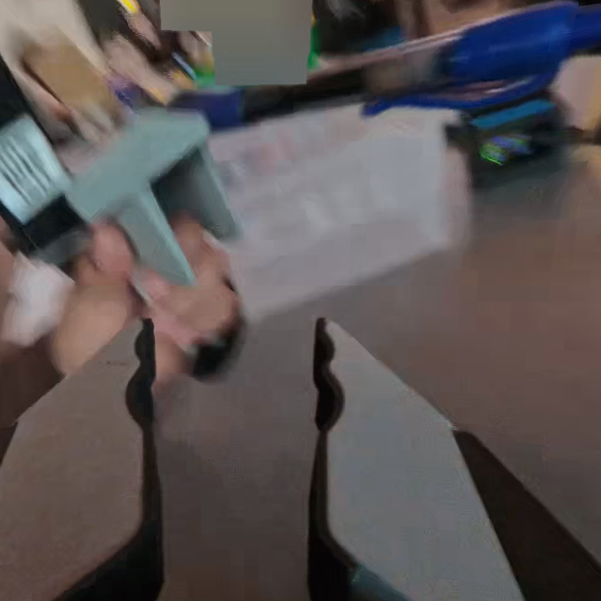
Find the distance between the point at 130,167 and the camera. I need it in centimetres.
About 16.9 cm.

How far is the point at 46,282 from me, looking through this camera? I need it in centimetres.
Looks like 61.7 cm.

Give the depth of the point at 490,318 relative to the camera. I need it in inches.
12.9 in, roughly.

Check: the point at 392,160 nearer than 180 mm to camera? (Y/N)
N

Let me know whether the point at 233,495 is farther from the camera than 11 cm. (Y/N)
Y

